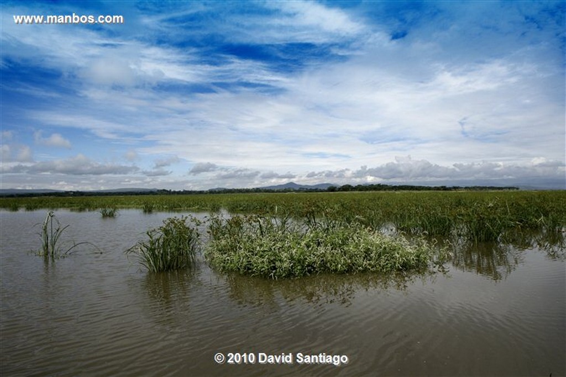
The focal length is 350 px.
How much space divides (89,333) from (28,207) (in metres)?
42.0

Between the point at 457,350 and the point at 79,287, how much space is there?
7691 millimetres

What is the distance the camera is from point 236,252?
9344mm

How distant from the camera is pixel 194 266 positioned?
31.9 ft

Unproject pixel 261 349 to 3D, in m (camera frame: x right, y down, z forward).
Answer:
(-0.30, 2.24, 4.86)

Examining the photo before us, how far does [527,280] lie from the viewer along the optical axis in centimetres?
774

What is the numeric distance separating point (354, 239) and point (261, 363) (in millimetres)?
5489

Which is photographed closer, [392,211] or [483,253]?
[483,253]

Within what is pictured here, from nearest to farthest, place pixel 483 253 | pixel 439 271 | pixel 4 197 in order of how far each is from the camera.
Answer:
1. pixel 439 271
2. pixel 483 253
3. pixel 4 197

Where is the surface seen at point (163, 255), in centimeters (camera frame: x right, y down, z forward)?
(-314, 175, 917)

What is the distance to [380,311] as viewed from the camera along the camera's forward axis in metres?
6.05

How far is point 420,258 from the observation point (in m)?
8.95

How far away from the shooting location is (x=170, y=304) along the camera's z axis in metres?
6.70

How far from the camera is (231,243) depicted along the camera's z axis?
31.8 ft

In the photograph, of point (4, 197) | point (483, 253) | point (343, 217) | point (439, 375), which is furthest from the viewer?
point (4, 197)

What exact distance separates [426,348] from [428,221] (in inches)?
389

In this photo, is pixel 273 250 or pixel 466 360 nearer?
pixel 466 360

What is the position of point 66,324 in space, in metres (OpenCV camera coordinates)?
(-3.59, 2.26, 5.80)

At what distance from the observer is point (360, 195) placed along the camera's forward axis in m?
38.1

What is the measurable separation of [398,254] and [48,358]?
730 cm

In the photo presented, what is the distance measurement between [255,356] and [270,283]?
315cm

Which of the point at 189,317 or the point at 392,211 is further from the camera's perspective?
the point at 392,211

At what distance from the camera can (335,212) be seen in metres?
11.2
